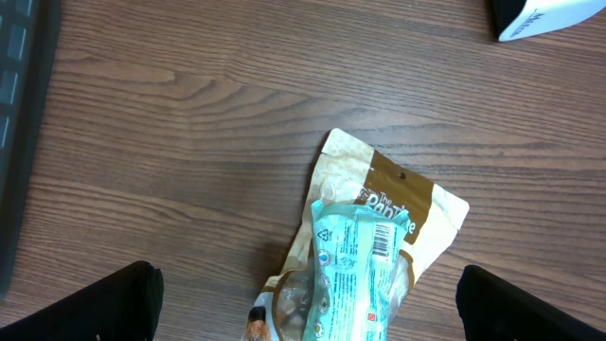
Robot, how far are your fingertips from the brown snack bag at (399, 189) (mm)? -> 193
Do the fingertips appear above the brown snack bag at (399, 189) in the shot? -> no
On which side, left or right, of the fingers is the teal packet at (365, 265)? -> right
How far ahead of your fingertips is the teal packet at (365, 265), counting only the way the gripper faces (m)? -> 0.11
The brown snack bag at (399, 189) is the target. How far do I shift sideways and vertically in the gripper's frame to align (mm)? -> right: 83; down: 60
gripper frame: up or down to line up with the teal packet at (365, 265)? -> down
